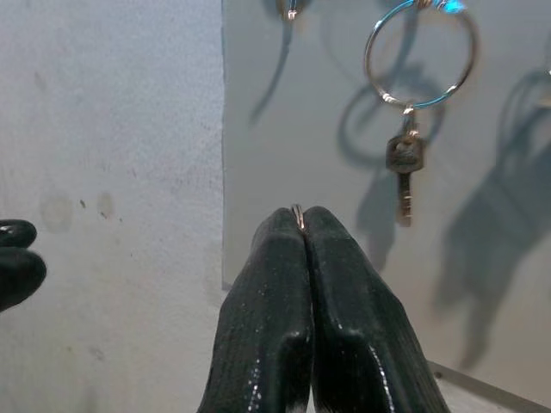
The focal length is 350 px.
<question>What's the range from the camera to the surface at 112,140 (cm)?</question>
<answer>30.1 centimeters.</answer>
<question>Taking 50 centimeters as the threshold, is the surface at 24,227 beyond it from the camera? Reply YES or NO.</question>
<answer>NO.</answer>
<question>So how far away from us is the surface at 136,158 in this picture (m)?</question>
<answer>0.286 meters.</answer>
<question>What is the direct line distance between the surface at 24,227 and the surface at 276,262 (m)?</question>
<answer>0.180 meters.</answer>
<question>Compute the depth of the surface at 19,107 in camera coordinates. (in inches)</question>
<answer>15.4 inches.</answer>
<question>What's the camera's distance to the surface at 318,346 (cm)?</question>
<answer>6.2 centimeters.</answer>
